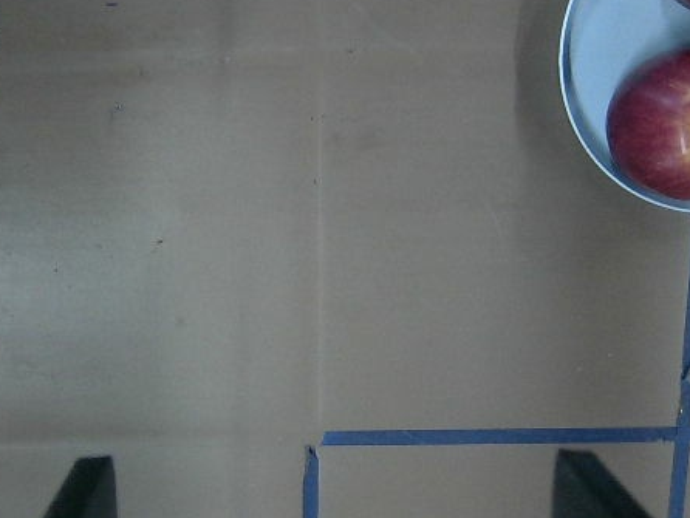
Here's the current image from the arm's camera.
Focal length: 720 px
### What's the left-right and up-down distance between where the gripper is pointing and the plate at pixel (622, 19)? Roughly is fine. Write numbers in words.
Right: one hundred eighty-three millimetres, up: one hundred forty-two millimetres

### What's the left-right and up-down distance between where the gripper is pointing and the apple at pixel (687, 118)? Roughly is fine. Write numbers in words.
Right: one hundred ninety millimetres, up: eighty-five millimetres

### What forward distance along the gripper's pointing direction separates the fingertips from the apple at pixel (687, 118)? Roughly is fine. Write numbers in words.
Two hundred seven millimetres

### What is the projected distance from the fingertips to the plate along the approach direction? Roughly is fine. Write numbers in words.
Two hundred sixty-seven millimetres

